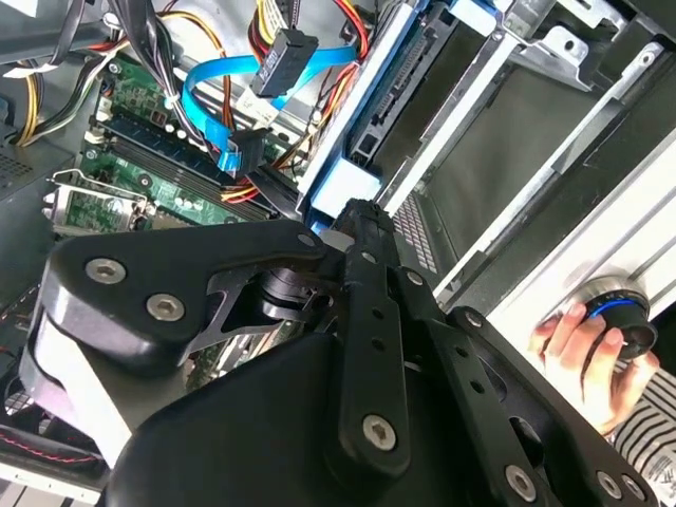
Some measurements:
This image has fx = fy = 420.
For this image, determine the depth of the spot at pixel (394,167). Round it.
Answer: 18 centimetres
Report the depth value at the spot at pixel (182,245). Round it.
Answer: 9 centimetres
How do the spot at pixel (350,185) and the spot at pixel (288,204) compare, which is closer to the camera?
Answer: The spot at pixel (350,185)
From this vantage point, how far off is the spot at pixel (473,199)? Round it.
Answer: 26 centimetres
Looking at this photo, what's the depth of the spot at pixel (502,152)? Round it.
Answer: 25 centimetres
How far is the spot at pixel (485,150) from me, looking through this camera? Round it.
Answer: 27 centimetres
